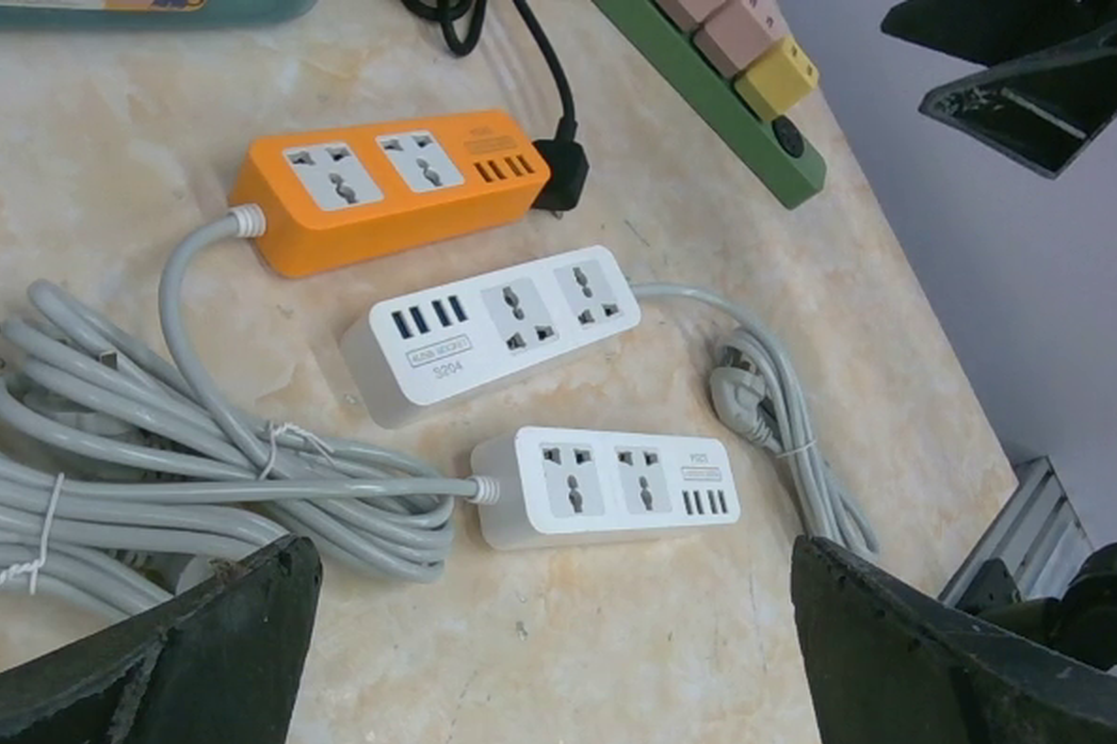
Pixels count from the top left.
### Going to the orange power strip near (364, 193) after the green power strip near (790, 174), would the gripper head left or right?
left

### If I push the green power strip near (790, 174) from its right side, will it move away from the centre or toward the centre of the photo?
toward the centre

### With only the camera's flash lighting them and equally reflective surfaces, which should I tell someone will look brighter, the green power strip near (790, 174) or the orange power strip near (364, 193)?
the orange power strip

